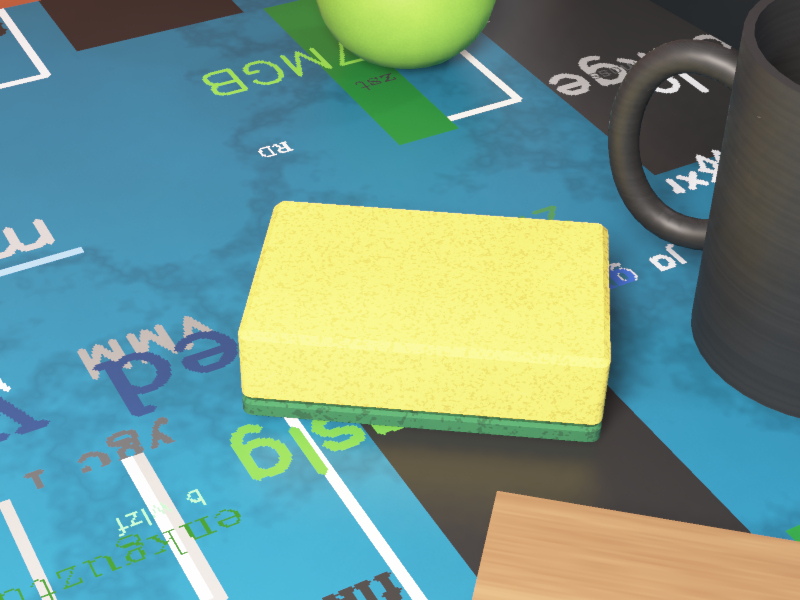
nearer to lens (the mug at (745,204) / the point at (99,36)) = mug at (745,204)
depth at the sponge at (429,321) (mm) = 422
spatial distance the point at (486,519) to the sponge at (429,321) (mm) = 59
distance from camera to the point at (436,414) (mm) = 429
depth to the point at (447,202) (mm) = 524
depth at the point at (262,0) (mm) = 640
